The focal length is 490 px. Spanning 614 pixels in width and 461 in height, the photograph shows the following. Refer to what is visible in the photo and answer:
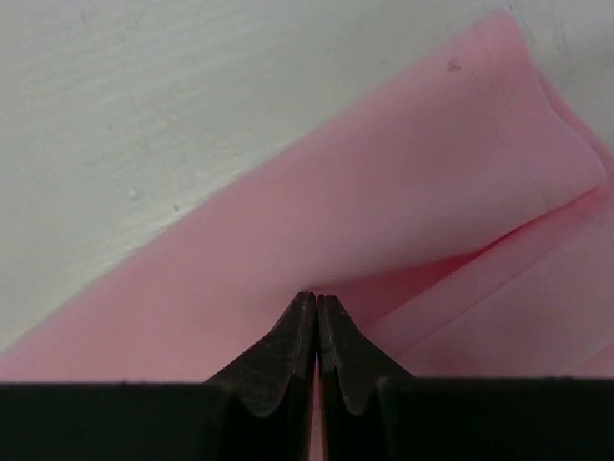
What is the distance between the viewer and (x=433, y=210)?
0.516 feet

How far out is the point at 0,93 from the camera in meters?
0.172

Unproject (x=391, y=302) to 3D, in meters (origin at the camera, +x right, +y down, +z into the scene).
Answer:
(0.028, 0.024, 0.162)

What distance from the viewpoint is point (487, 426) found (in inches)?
1.21

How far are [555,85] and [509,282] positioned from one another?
6.4 centimetres

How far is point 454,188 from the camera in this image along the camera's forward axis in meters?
0.156

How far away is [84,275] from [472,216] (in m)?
0.133

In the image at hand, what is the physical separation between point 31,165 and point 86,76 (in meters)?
0.036

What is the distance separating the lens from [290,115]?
0.531 ft

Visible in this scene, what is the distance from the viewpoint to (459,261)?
0.161 metres

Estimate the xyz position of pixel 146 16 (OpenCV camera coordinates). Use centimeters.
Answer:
(-5.4, -7.2, 16.6)

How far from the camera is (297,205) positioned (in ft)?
0.530

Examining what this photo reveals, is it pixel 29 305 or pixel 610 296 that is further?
pixel 29 305

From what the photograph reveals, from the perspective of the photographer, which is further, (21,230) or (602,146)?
(21,230)

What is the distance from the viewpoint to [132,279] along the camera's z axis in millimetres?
169

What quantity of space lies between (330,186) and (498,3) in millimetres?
78

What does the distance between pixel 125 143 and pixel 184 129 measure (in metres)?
0.021

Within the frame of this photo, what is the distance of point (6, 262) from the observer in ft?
0.574

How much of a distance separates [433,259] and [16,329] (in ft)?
0.485

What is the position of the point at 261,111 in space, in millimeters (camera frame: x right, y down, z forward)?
(-15, -39, 163)
